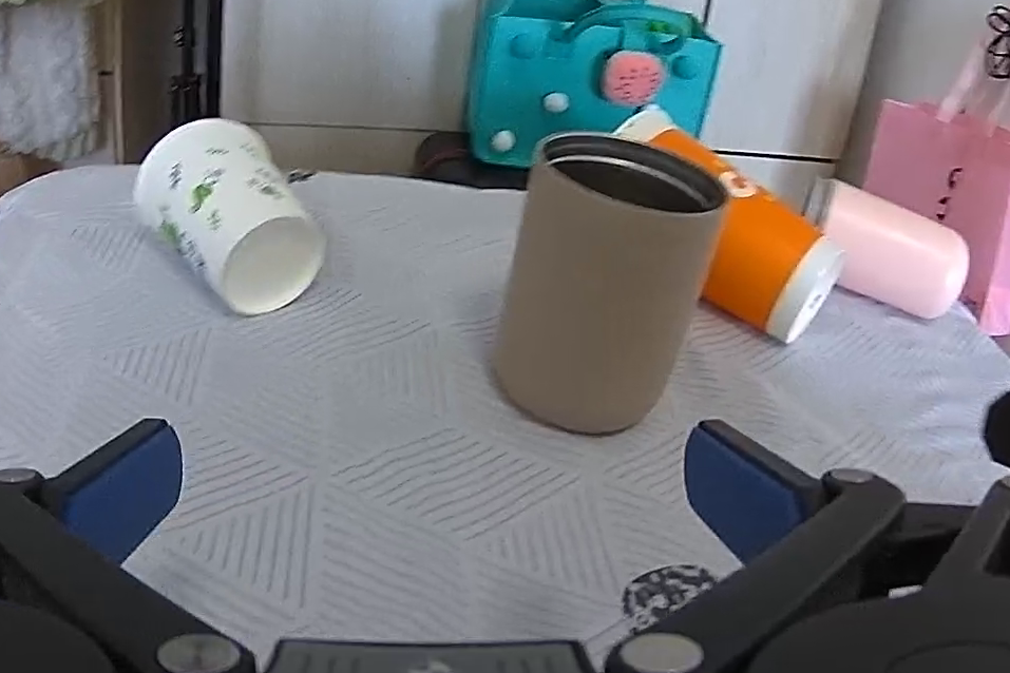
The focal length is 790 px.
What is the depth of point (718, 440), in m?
0.13
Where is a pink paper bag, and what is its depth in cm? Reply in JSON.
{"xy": [951, 165], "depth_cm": 91.9}
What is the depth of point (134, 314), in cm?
33.9
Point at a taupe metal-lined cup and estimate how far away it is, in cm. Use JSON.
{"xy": [623, 223], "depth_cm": 25.9}
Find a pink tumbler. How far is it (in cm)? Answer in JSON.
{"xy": [910, 261], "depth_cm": 41.4}
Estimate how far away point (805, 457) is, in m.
0.30
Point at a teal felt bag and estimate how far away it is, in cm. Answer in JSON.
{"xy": [564, 60], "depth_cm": 89.9}
